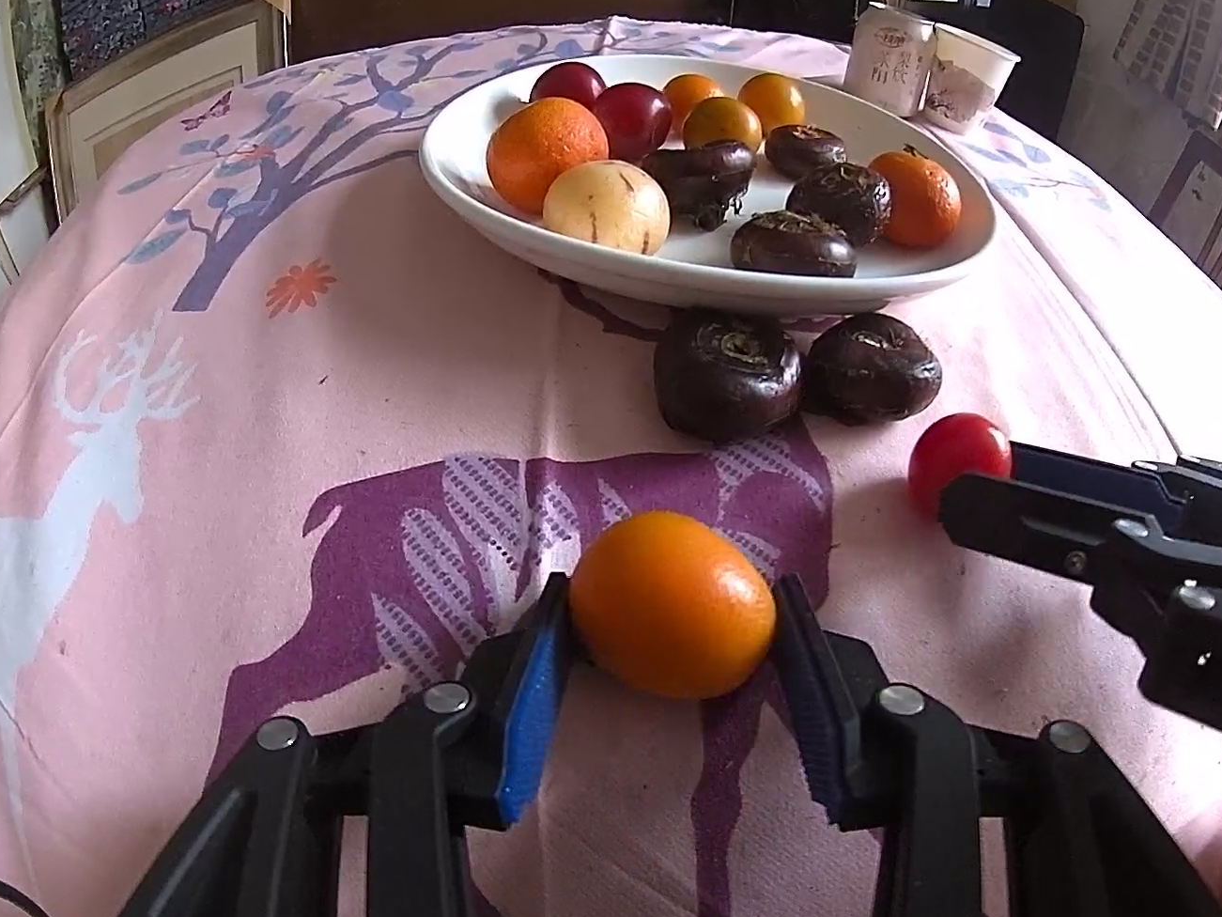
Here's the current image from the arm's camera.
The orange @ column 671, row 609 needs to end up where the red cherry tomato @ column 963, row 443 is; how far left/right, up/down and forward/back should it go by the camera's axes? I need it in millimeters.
Right by 75 millimeters / up by 29 millimeters / forward by 38 millimeters.
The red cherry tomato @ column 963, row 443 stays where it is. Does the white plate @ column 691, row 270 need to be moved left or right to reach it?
Right.
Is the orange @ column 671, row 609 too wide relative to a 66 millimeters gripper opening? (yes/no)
No.
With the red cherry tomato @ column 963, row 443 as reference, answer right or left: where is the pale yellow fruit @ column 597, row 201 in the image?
Left.
